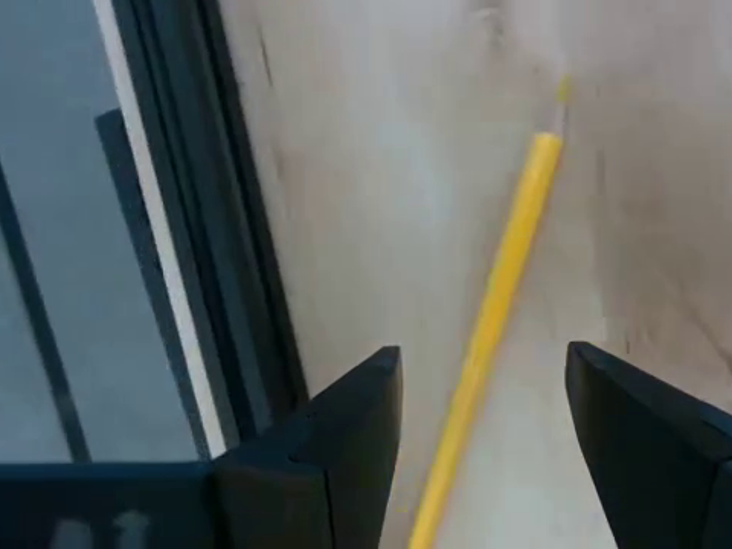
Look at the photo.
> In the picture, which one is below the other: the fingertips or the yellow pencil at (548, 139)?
In the picture, the fingertips are below the yellow pencil at (548, 139).
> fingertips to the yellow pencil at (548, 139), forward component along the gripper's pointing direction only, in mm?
32 mm ahead.
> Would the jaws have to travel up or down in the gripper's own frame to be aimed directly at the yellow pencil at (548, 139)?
Move up.
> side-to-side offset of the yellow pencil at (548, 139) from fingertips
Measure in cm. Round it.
2 cm to the right, approximately.
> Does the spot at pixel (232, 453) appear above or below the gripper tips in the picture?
The spot at pixel (232, 453) appears below the gripper tips in the picture.
